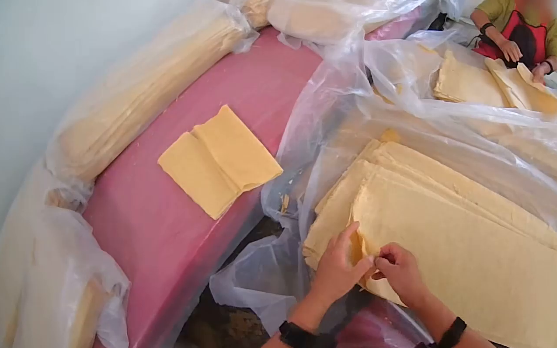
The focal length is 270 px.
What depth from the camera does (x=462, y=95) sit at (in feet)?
2.35

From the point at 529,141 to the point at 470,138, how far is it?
9.93 inches

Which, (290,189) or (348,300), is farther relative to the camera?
(290,189)

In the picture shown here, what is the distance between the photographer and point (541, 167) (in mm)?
542

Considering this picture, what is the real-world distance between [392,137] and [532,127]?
0.53 meters

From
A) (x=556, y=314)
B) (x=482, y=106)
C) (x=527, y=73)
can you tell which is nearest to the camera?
(x=556, y=314)

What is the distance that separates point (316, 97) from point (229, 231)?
0.39 m

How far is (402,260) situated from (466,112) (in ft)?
1.66

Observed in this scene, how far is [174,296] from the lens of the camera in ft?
1.69

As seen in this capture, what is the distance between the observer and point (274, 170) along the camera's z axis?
57.9 cm

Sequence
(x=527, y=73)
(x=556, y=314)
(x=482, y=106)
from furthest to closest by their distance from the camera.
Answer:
(x=527, y=73) → (x=482, y=106) → (x=556, y=314)

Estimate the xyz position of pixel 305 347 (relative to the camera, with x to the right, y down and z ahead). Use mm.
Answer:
(31, 282, 372)

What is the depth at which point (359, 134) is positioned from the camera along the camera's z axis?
740 mm

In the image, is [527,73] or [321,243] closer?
[321,243]

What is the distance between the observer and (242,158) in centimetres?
60.0

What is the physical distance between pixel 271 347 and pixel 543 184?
84.8 centimetres

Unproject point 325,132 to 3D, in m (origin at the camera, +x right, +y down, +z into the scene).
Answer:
(0.123, -0.113, 0.710)

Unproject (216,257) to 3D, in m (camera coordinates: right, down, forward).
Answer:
(-0.153, 0.194, 0.611)

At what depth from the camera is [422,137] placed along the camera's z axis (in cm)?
65.0

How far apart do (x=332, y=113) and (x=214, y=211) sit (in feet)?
1.31

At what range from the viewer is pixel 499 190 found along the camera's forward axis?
57.7 centimetres

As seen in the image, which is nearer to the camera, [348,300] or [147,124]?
[348,300]

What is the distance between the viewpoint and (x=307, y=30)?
0.77 meters
